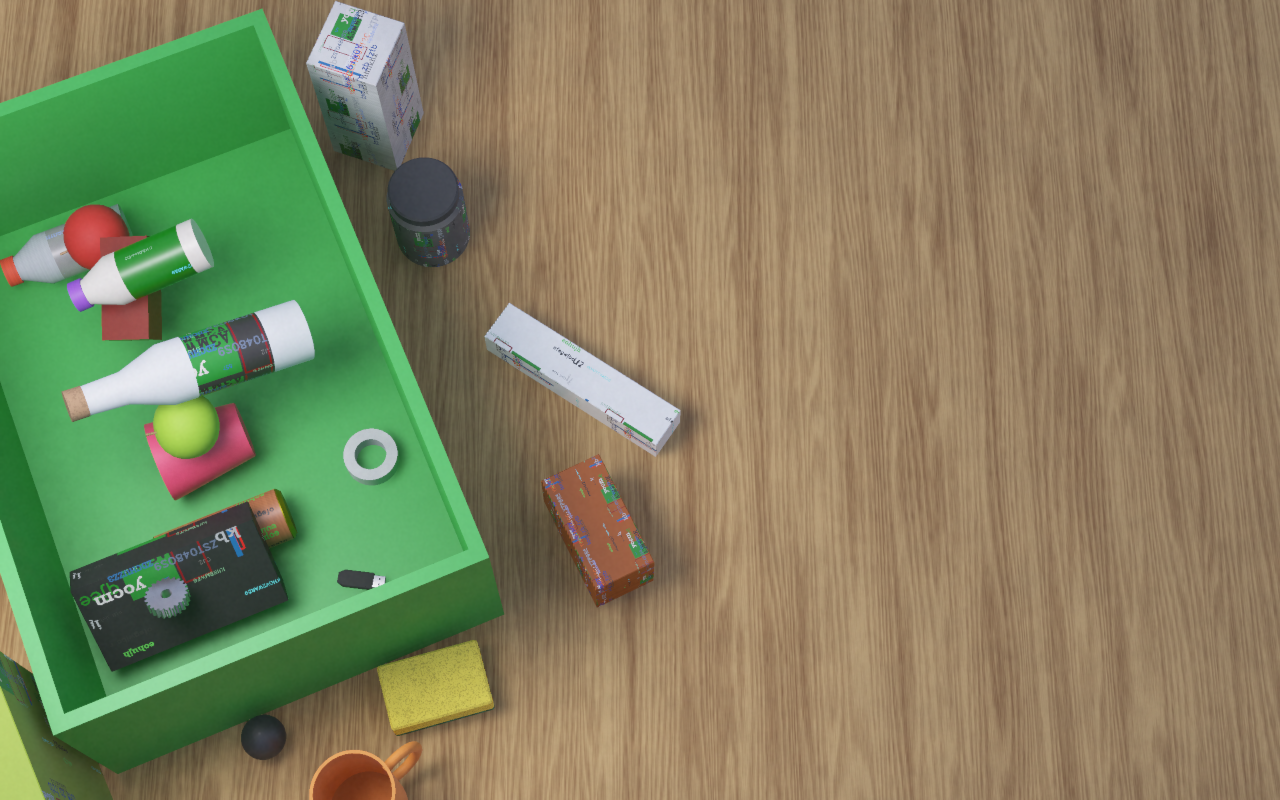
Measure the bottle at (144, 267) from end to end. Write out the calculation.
Real size ~ 14.3 cm
Opposite edges: (71, 299), (206, 241)
Size in the image = sqrt((206 - 71)**2 + (299 - 241)**2) = 147 px
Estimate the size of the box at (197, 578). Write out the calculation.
Real size ~ 18.2 cm
Opposite edges: (87, 623), (269, 549)
Size in the image = sqrt((269 - 87)**2 + (623 - 549)**2) = 196 px
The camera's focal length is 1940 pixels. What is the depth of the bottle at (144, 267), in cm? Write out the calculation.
Depth = focal length * real size / size in the image = 1940 * 14.3 / 147 = 188.7 cm
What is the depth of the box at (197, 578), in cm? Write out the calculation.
Depth = focal length * real size / size in the image = 1940 * 18.2 / 196 = 180.1 cm
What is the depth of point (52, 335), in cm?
200.8
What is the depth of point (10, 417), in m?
1.968
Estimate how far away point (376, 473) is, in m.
1.940
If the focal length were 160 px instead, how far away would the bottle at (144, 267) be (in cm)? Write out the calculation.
Depth = focal length * real size / size in the image = 160 * 14.3 / 147 = 15.6 cm
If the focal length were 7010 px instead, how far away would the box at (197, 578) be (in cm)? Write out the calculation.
Depth = focal length * real size / size in the image = 7010 * 18.2 / 196 = 650.9 cm
